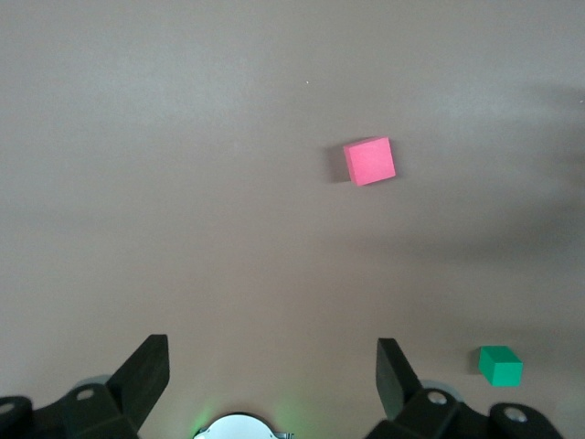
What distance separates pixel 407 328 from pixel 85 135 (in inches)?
25.73

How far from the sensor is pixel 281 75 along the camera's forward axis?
0.548 meters

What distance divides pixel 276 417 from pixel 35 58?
76.3 centimetres

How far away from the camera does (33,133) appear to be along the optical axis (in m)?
0.571

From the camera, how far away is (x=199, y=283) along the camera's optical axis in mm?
639

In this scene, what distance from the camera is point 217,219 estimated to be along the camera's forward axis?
23.91 inches

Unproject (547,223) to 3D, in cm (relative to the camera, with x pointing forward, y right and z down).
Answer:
(60.8, 43.6, 0.0)

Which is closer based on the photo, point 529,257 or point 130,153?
point 130,153

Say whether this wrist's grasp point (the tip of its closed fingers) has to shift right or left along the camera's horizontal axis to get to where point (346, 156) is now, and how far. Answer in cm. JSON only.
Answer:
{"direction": "right", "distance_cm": 9.2}

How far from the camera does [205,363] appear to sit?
682 mm

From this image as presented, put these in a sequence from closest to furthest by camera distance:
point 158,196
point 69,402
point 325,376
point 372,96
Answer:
point 69,402 < point 372,96 < point 158,196 < point 325,376

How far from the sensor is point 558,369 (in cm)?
68.4

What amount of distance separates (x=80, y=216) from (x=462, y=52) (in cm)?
67.8

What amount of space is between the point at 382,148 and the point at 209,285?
37.9cm

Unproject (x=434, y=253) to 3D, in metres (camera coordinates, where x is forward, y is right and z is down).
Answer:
(0.623, 0.245, 0.053)

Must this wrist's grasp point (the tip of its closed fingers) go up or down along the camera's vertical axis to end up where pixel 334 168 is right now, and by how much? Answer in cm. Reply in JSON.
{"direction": "up", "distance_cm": 15.2}

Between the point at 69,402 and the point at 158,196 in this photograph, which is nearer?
the point at 69,402

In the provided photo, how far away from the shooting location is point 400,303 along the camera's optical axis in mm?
648

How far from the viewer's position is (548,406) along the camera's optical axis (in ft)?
2.314

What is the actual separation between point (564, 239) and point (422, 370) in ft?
1.146

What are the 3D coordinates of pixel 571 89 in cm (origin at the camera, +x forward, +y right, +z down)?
(55.1, 43.3, -21.0)

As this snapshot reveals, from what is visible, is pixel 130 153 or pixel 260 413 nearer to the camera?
pixel 130 153

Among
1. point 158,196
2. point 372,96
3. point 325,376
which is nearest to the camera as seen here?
point 372,96

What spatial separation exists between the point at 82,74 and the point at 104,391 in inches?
23.31

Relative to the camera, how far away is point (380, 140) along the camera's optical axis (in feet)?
1.689

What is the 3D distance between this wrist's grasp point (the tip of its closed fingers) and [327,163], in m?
0.452

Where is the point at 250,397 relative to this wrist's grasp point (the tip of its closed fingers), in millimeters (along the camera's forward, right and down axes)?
(538, -78, 284)
